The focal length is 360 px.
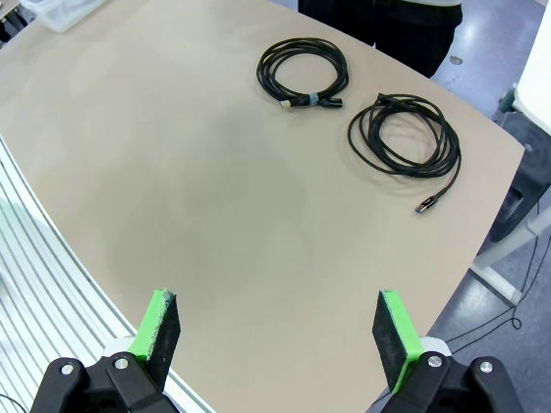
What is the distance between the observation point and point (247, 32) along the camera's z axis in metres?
0.627

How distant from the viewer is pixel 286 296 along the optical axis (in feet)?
1.403

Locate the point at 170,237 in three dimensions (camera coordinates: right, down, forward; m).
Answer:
(-0.143, 0.043, 0.467)

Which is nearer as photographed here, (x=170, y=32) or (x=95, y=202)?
(x=95, y=202)

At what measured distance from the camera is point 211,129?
536mm

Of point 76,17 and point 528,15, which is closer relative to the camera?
point 76,17

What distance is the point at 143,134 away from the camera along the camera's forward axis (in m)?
0.543

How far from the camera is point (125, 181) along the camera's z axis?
20.04 inches

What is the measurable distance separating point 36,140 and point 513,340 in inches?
65.68

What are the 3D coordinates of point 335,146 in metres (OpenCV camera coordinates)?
(0.088, -0.087, 0.509)

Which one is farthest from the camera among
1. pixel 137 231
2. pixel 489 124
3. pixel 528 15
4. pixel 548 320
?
pixel 528 15

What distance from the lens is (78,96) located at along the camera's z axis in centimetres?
59.9

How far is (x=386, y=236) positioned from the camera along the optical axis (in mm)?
450

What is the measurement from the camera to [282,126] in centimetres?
53.0

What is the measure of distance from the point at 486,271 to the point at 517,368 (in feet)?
1.428

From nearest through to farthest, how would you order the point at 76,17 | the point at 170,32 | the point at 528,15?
the point at 170,32, the point at 76,17, the point at 528,15

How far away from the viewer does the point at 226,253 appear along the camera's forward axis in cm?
45.4

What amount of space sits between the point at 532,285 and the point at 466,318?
0.372 m

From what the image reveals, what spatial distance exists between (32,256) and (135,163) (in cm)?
36.2

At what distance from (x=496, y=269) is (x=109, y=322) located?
1.408 metres

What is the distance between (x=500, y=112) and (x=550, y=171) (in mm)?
729

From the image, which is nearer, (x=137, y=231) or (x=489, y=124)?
(x=137, y=231)

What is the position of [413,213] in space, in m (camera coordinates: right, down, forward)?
(0.189, 0.009, 0.461)
